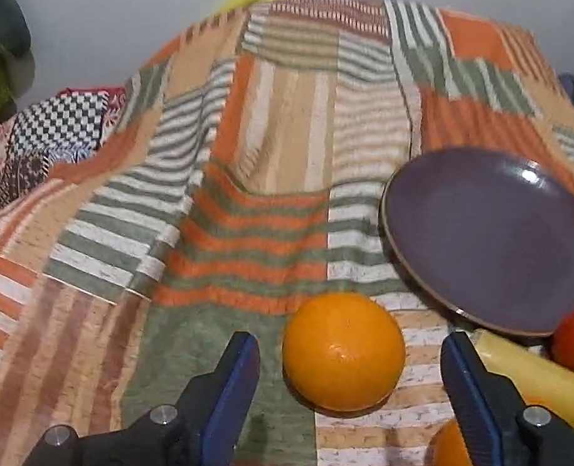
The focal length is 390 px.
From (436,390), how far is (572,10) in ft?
5.672

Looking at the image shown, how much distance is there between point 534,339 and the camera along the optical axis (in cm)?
20.3

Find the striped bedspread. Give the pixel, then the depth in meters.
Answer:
[251,164], 0.320 meters

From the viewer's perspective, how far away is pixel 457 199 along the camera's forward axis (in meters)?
0.291

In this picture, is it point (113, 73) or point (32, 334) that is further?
point (113, 73)

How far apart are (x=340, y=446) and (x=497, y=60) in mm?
589

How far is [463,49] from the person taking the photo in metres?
0.501

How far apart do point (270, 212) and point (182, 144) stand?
0.142 metres

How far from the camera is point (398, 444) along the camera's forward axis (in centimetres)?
16.8

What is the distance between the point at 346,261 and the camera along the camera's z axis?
0.252 meters

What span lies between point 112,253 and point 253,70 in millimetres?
253

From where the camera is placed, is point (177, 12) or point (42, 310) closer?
point (42, 310)

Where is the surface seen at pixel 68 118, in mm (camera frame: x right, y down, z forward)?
(-444, -223, 656)

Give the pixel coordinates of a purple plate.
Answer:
[502, 233]

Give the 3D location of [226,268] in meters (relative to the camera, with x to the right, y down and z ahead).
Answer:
(-0.041, 0.024, 0.256)

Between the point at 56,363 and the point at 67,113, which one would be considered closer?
the point at 56,363

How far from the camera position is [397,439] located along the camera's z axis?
17.0 cm

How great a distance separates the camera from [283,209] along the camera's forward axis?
302mm

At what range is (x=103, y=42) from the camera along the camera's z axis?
3.787 ft
